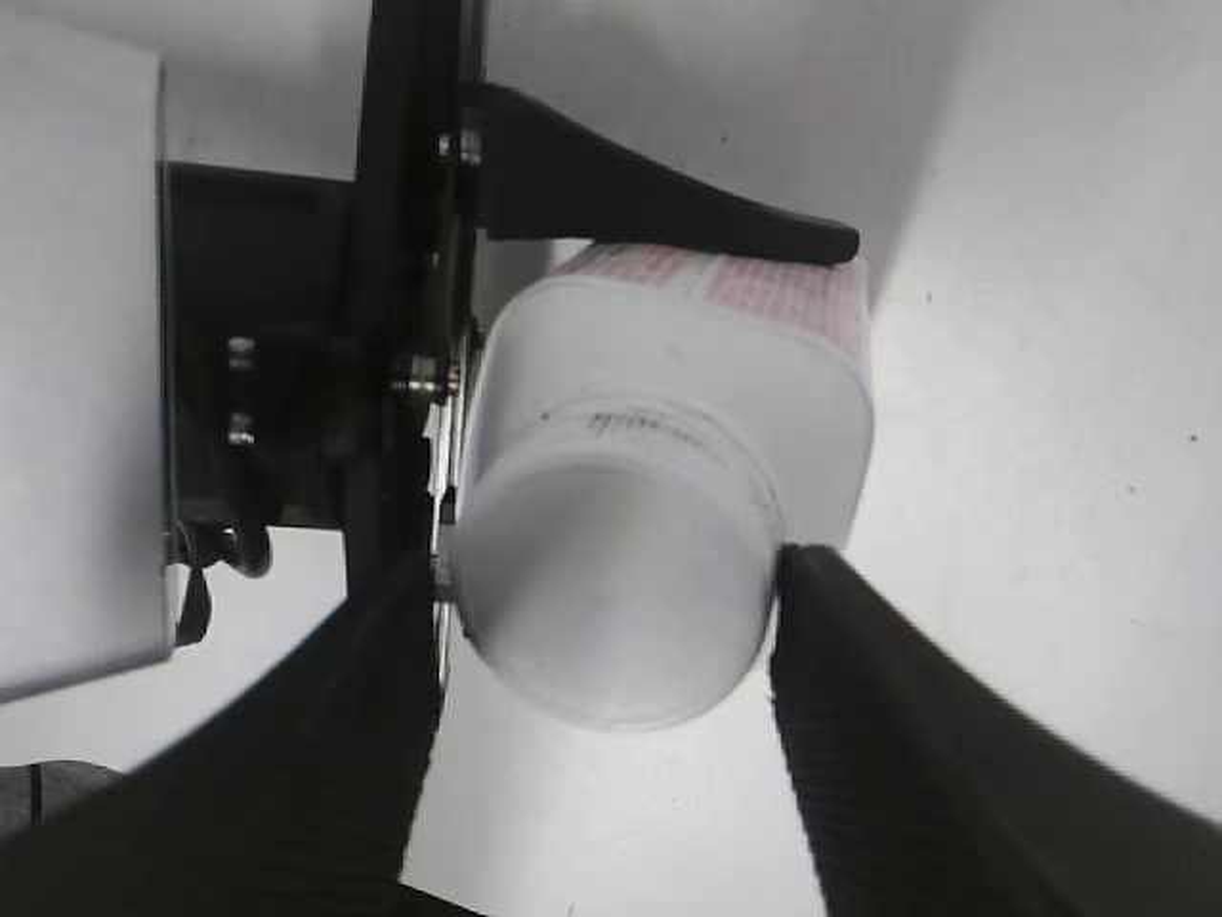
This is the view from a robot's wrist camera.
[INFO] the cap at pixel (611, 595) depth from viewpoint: 10.9 cm
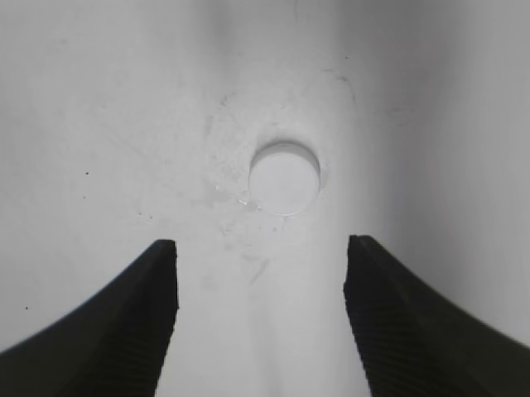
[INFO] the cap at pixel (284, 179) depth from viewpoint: 22.0 cm
